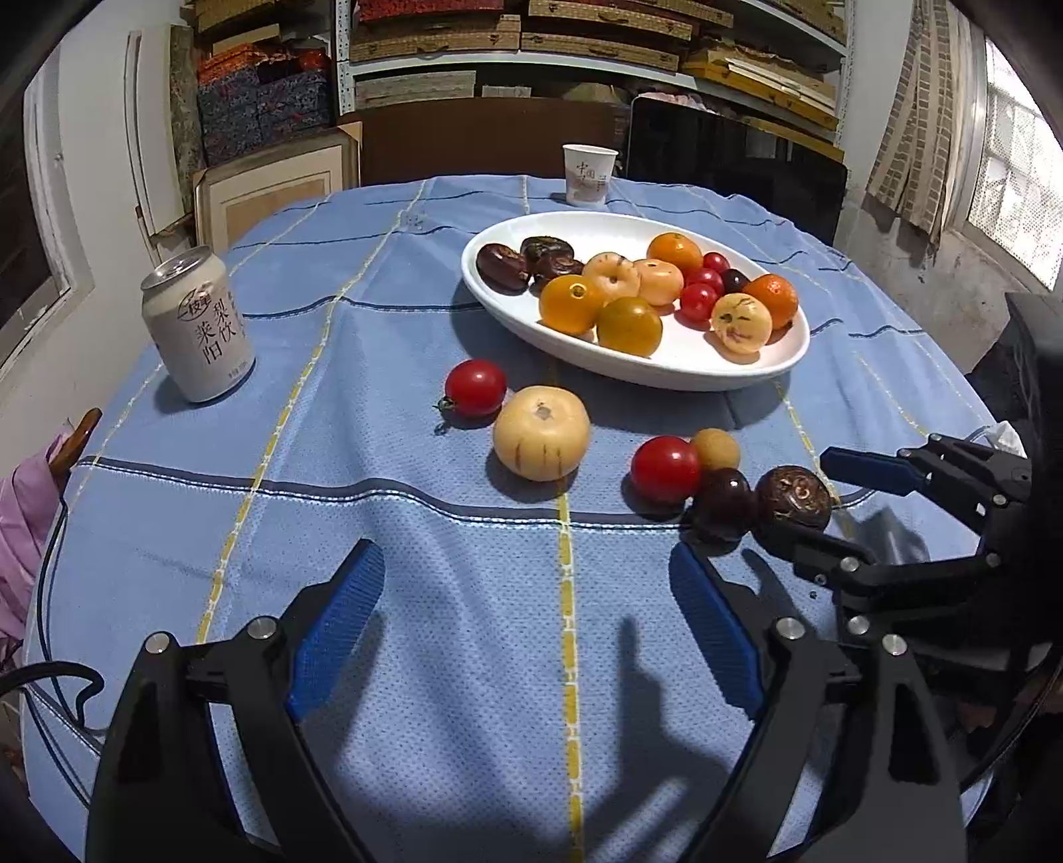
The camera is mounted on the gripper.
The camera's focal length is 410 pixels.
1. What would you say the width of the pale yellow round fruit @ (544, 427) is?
3.9 cm
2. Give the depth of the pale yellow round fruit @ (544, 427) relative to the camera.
16.4 cm
